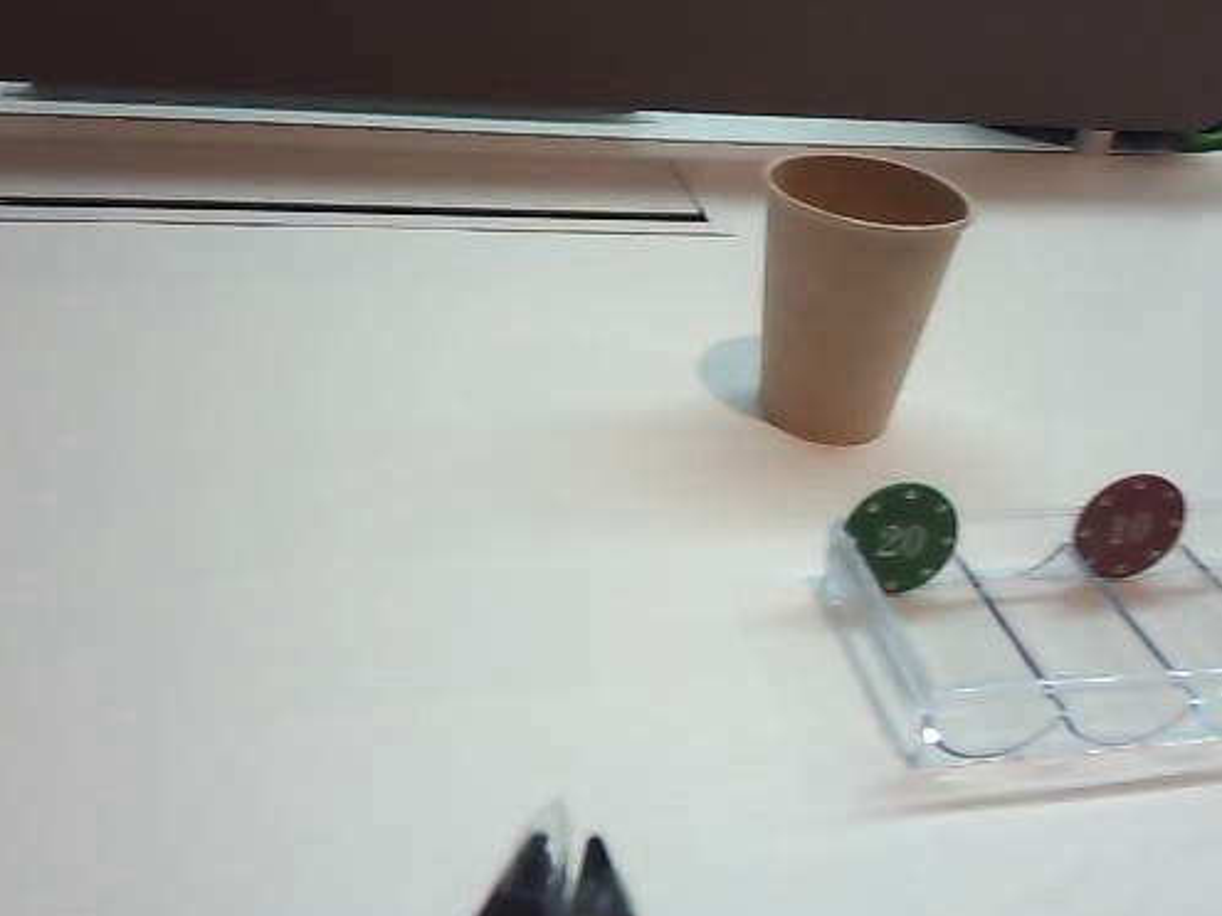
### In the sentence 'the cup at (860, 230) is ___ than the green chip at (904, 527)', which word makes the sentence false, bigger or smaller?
smaller

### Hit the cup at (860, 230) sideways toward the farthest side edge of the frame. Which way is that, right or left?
left

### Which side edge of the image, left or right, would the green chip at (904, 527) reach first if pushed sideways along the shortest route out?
right

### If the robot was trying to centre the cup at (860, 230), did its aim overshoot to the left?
yes

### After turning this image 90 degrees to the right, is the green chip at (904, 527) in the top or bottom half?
bottom

